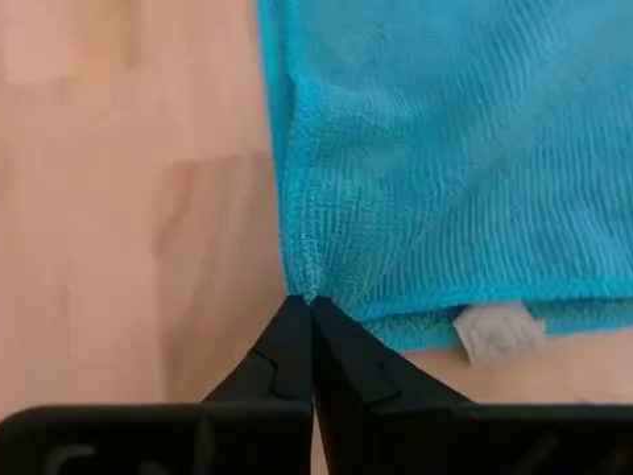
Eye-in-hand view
### For a two-finger grasp, how wide is the white label? A rough figure will do.
2 centimetres

